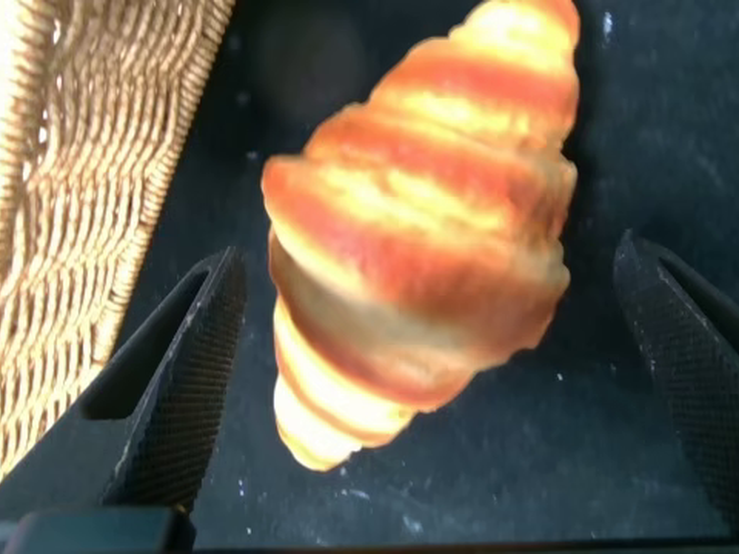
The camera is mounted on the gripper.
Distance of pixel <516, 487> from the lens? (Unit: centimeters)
17.4cm

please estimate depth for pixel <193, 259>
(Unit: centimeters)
17.9cm

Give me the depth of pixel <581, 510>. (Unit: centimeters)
17.0cm

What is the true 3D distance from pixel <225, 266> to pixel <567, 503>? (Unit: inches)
5.6in

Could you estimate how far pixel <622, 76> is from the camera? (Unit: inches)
5.0in

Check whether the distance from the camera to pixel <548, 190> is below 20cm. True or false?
True

